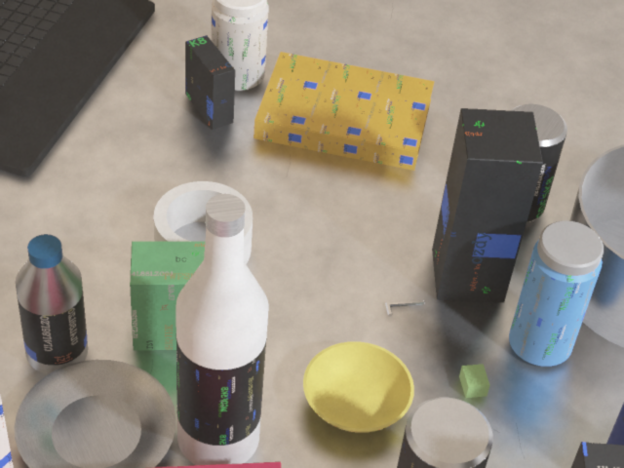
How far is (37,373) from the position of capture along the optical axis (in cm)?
121.5

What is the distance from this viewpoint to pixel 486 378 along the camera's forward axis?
122.7 cm

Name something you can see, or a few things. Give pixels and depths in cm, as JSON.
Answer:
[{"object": "block", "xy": [474, 380], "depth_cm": 122.4}, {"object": "bowl", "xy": [358, 386], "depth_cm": 122.6}]

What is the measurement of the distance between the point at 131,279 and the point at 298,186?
0.301 m

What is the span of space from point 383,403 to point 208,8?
645 millimetres

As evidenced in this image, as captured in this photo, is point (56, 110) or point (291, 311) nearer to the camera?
point (291, 311)

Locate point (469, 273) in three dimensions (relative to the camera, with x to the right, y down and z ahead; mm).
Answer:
(159, 40, 1285)

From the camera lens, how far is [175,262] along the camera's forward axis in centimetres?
119.2

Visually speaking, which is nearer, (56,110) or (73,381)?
(73,381)

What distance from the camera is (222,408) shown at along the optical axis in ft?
3.560

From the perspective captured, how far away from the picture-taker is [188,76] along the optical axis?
1.481 m

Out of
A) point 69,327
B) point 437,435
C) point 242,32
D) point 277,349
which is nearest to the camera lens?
point 437,435

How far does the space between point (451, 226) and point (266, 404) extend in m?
0.248

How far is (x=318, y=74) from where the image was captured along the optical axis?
59.39 inches

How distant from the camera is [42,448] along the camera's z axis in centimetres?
114.6

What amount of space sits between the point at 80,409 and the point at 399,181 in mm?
458

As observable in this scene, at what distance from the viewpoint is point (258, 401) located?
1116mm

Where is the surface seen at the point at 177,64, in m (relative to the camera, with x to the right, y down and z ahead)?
(-0.163, -0.206, 1.547)
